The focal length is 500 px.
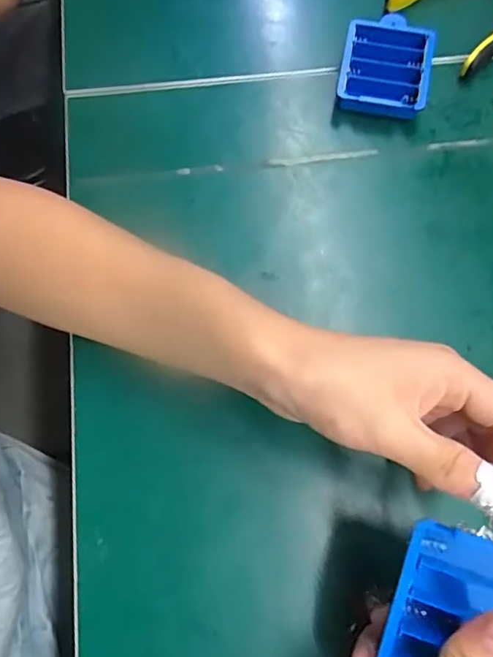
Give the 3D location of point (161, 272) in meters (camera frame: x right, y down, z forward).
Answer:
(-0.046, -0.030, 0.273)

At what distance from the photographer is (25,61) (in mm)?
635

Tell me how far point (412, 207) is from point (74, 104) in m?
0.271

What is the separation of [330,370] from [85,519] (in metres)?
0.180

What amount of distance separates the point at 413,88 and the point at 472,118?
55 mm

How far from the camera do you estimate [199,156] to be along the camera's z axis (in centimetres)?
37.7

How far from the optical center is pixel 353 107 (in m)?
0.383

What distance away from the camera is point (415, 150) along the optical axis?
388 mm

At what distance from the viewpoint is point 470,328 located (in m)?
0.343

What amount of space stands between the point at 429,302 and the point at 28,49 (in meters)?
0.589

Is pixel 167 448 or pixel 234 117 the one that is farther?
pixel 234 117

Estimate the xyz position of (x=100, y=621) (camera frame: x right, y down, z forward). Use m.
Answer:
(-0.082, 0.164, 0.273)

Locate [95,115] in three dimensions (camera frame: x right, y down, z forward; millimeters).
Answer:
(-118, -165, 393)

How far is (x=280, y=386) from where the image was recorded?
9.45 inches

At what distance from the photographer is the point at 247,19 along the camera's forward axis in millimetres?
429

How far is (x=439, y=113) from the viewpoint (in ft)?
1.286

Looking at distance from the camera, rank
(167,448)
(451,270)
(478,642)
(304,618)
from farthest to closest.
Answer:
(451,270), (167,448), (304,618), (478,642)

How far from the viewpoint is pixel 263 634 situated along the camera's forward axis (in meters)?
0.278

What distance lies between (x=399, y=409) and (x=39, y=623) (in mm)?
395

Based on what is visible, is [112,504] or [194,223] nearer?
[112,504]

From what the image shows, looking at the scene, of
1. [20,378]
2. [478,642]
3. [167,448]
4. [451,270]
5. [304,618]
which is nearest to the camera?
[478,642]

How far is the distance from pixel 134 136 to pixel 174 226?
0.266ft

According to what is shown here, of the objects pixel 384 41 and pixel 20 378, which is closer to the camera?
pixel 384 41
